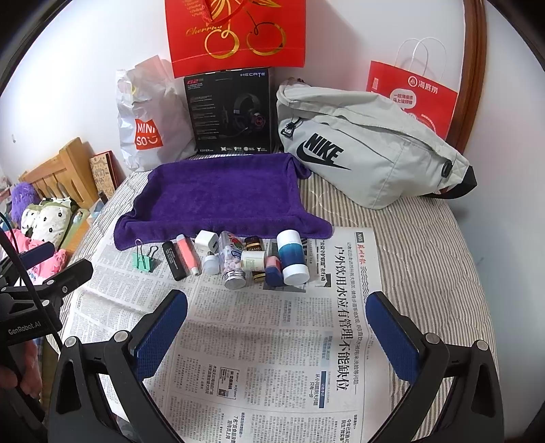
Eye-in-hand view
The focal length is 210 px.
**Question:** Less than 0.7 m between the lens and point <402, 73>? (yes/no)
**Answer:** Yes.

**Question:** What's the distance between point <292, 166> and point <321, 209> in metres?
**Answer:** 0.112

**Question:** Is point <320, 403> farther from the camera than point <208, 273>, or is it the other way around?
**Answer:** point <208, 273>

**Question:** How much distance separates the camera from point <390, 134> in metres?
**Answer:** 0.284

